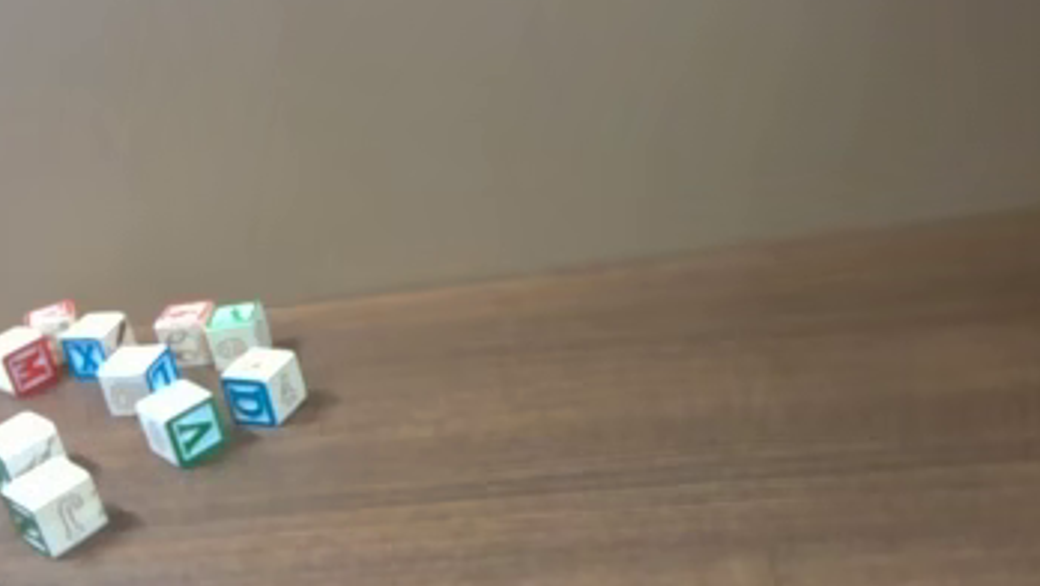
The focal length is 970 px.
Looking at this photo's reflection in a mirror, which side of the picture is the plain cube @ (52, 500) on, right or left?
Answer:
right
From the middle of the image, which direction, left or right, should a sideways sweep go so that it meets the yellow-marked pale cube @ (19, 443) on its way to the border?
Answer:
left
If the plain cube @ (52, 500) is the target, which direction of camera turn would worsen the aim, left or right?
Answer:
right
